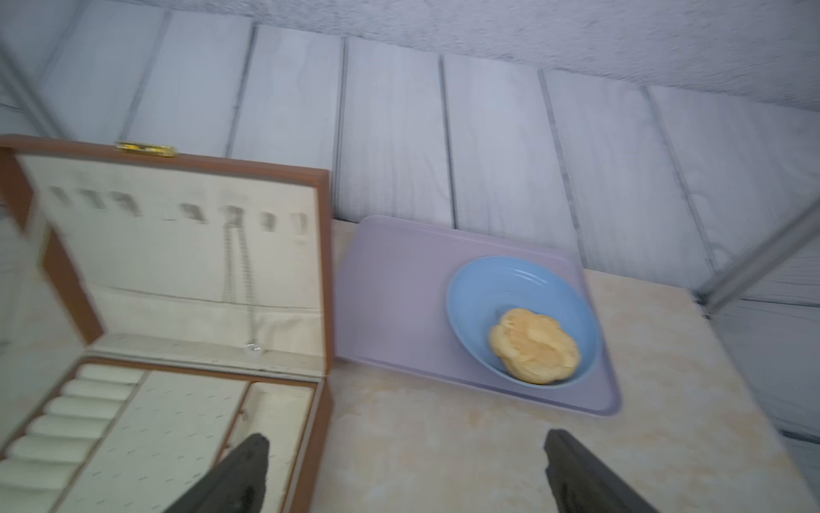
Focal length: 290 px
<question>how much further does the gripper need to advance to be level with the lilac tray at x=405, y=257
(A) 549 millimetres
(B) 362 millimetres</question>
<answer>(B)</answer>
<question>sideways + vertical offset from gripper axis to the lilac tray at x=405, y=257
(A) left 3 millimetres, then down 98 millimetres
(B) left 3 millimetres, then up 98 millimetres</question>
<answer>(A)</answer>
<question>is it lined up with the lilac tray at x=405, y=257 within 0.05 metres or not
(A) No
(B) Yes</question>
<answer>(A)</answer>
